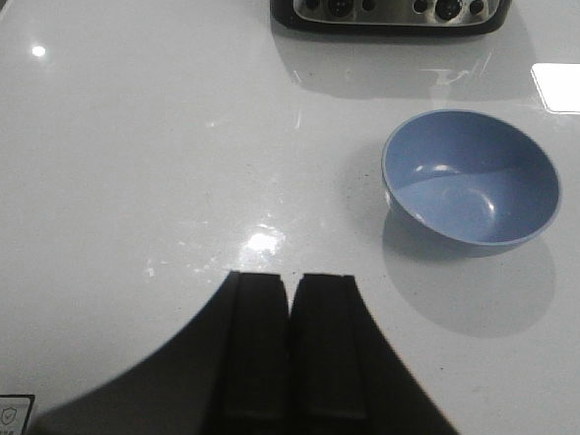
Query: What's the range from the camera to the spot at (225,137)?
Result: 469 mm.
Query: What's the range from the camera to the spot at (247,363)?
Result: 83 mm.
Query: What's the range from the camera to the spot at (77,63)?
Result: 530 mm.
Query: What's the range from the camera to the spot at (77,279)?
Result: 383 mm.
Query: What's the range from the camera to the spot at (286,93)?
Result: 506 mm.
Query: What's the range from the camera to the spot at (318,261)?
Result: 393 mm.
